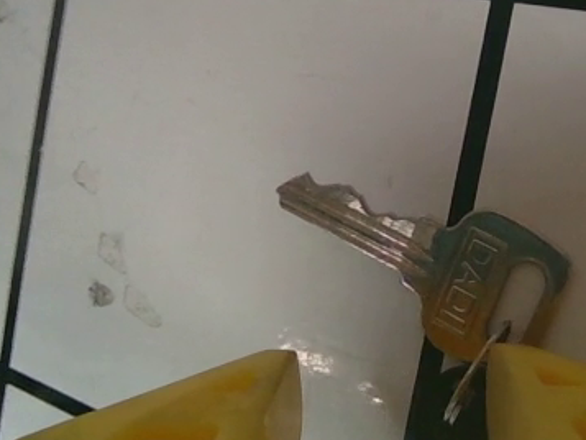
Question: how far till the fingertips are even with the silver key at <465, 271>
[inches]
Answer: 0.7 in or so.

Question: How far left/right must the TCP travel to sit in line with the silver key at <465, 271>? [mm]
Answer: My estimate is 12 mm right.

